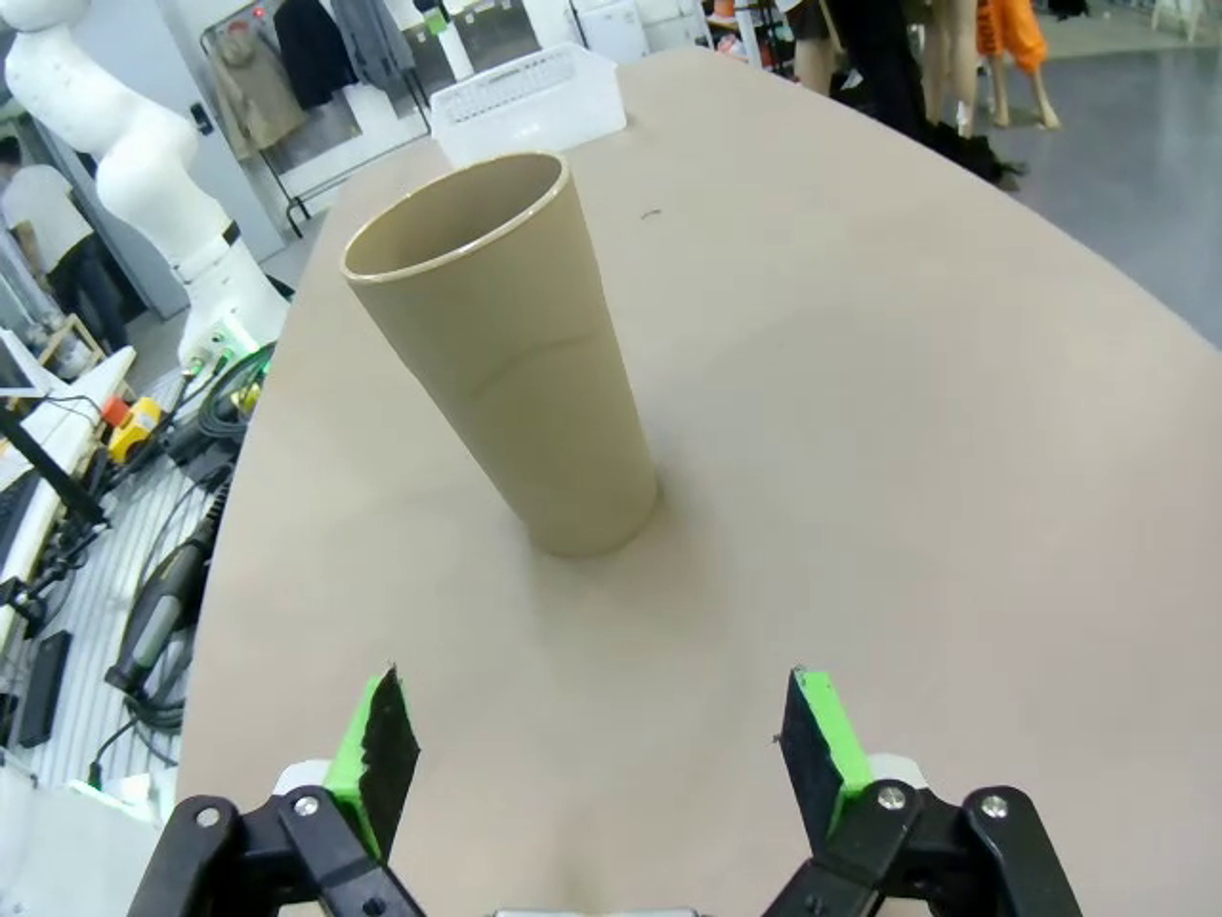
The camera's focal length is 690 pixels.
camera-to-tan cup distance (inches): 7.8
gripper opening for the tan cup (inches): 2.8
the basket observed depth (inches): 25.2
